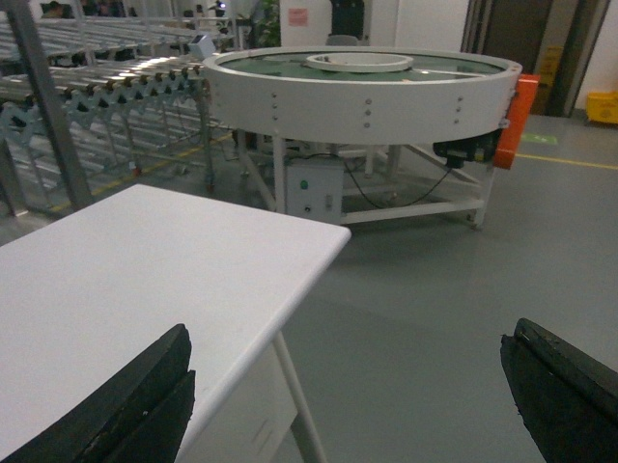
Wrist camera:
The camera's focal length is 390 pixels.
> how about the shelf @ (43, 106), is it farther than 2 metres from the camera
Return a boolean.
False
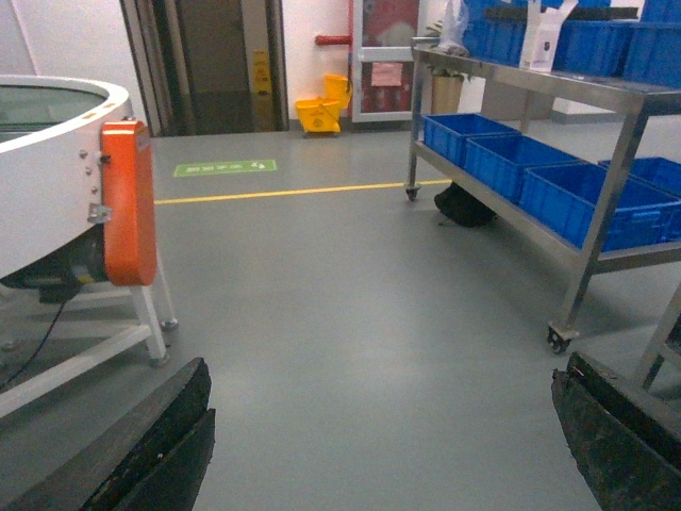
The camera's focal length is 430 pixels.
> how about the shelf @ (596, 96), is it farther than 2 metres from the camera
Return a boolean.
False
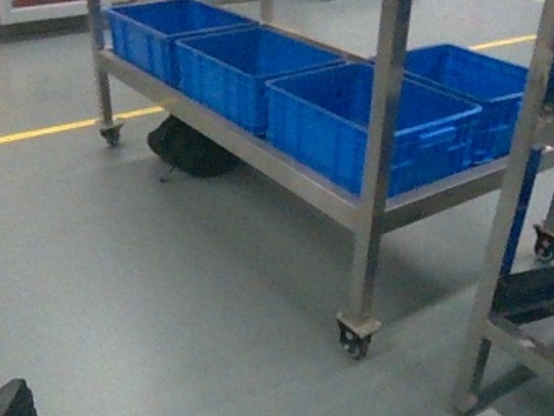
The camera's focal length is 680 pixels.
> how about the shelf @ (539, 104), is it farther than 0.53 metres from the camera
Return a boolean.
True
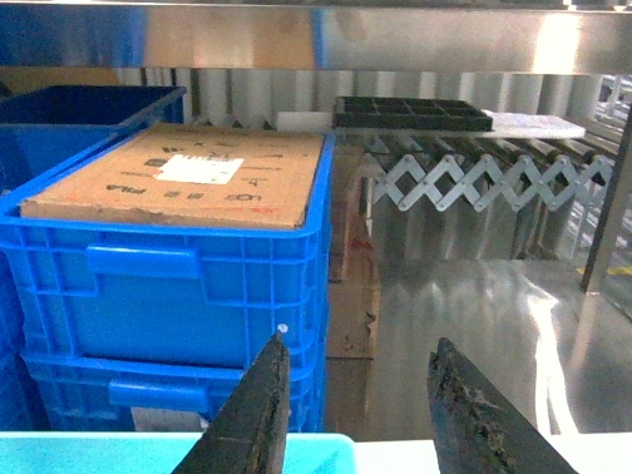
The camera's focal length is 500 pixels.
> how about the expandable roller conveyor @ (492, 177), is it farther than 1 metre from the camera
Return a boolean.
True
